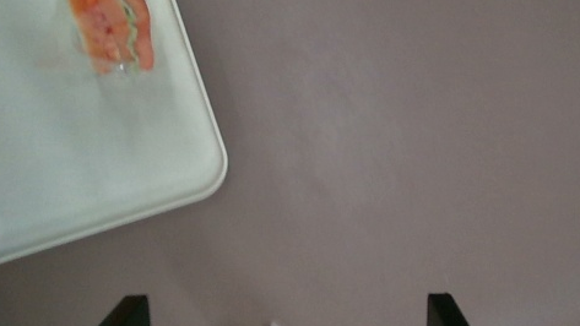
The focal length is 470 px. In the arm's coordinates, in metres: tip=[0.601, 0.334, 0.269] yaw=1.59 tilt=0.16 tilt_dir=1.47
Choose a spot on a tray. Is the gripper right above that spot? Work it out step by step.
Tray: at (65, 153)
Going straight down, the gripper lands at: (265, 152)
Gap right in the image ≈ -0.166 m
Gap up in the image ≈ 0.007 m
Image right, in the arm's axes = (cos(yaw), sin(yaw)) = (cos(1.59), sin(1.59)) = (-0.019, 1.000)
Image up, in the arm's axes = (-sin(yaw), cos(yaw)) = (-1.000, -0.019)
Move = gap right × image right + gap up × image up = -0.166 × (-0.019, 1.000) + 0.007 × (-1.000, -0.019) = (-0.004, -0.166) m
Goal = tip + move = (0.601, 0.334) + (-0.004, -0.166) = (0.597, 0.168) m
Distance to move = √((-0.004)² + (-0.166)²) = 0.166 m
Lined up (within 0.02 m)? 0.166 ≥ 0.02, so no
